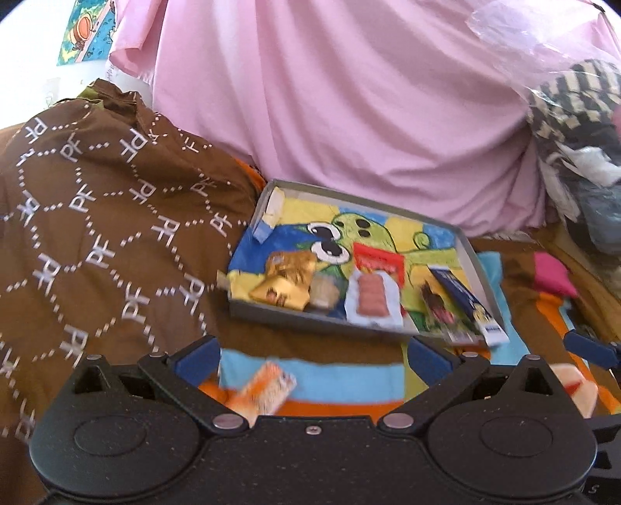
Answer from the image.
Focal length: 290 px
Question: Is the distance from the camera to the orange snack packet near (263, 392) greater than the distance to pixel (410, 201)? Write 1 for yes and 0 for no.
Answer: 0

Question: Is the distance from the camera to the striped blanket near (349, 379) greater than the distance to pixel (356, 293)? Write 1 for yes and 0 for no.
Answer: 0

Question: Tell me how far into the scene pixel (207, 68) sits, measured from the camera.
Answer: Looks like 14.4 in.

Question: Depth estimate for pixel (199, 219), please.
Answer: Around 11.8 in.

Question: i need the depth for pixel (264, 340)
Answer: Pixel (264, 340) sits about 11.6 in away.

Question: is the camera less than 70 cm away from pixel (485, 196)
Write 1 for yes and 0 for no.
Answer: 1

